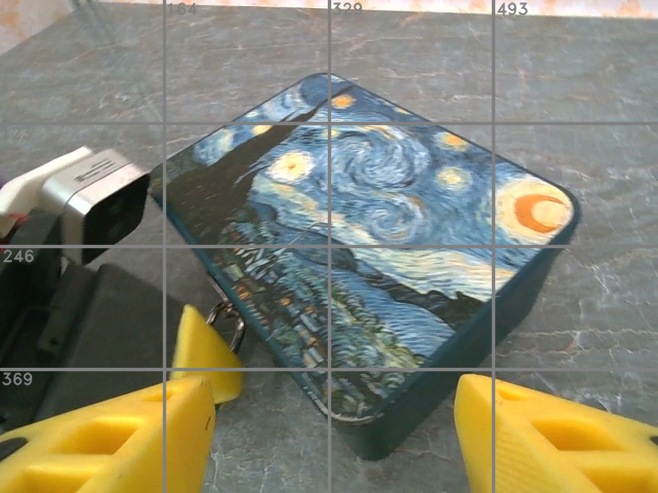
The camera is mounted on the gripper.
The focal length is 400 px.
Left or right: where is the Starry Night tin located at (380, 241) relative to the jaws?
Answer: right
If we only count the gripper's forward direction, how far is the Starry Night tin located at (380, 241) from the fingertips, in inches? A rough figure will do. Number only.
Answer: 3
